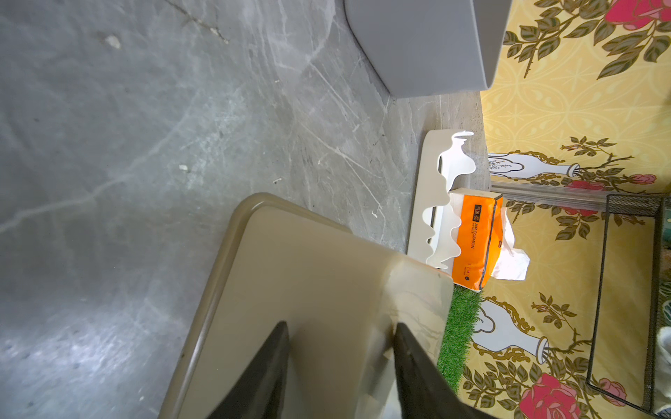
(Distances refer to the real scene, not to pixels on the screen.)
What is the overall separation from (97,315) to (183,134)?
8.2 centimetres

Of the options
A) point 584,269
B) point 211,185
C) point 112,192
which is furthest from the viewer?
point 584,269

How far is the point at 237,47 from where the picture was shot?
0.126m

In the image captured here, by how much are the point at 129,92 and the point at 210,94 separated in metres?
0.032

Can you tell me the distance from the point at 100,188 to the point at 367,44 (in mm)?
192

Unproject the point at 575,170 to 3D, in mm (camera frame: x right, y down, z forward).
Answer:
(661, -86, 647)

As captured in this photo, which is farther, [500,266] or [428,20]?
[500,266]

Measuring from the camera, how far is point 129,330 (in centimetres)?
10.8

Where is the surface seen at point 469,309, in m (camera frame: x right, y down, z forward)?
(0.336, 0.250, 0.593)

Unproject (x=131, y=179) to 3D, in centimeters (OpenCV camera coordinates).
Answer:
(-8.9, -1.0, 10.1)

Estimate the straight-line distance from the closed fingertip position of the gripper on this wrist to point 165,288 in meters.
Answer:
0.089

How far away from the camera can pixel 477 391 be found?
25.98 inches

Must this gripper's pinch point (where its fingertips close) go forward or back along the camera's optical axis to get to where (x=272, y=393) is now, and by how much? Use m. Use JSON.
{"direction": "back", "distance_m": 0.017}

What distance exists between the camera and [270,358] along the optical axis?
0.075 m

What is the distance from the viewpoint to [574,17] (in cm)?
38.2

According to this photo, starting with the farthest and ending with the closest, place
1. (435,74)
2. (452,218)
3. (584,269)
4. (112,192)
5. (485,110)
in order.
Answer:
(584,269) → (485,110) → (452,218) → (435,74) → (112,192)

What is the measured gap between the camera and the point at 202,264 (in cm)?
12.8

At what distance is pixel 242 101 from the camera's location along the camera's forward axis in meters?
0.132

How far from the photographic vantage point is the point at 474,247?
40.1 cm

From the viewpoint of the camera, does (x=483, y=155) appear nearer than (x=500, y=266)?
No

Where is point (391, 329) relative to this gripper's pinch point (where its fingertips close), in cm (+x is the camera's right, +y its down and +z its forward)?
(2.4, 0.3, 1.1)

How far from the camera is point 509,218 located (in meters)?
0.799

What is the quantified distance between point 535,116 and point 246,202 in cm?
70.0

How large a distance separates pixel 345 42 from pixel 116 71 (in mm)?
150

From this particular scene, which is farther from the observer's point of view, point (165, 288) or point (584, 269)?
point (584, 269)

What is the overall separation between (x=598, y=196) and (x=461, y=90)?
2.653 ft

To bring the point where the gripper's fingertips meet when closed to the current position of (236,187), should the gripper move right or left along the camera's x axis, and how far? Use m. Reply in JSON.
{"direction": "left", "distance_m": 0.059}
